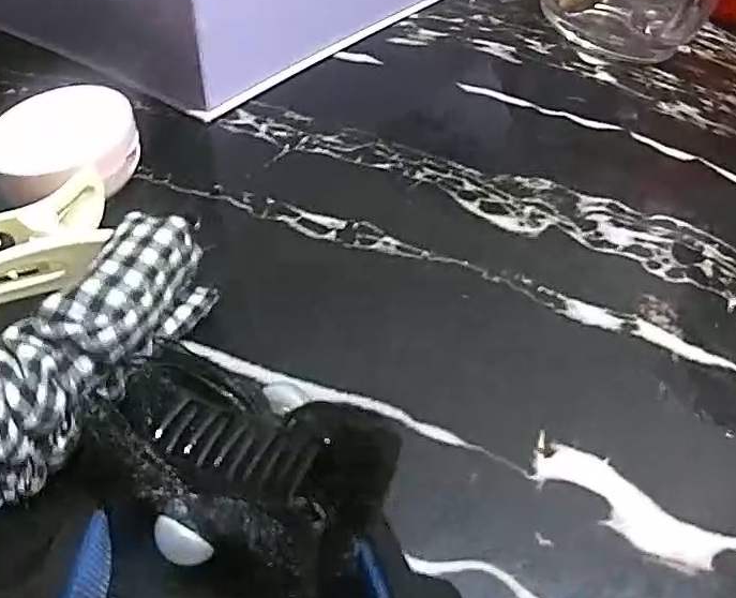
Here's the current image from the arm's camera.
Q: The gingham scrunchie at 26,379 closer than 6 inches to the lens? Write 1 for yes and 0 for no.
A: 1
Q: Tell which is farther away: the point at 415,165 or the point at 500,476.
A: The point at 415,165
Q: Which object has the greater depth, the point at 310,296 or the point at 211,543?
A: The point at 310,296
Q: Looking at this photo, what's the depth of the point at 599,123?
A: 10 inches
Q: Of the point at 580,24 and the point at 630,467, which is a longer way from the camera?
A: The point at 580,24
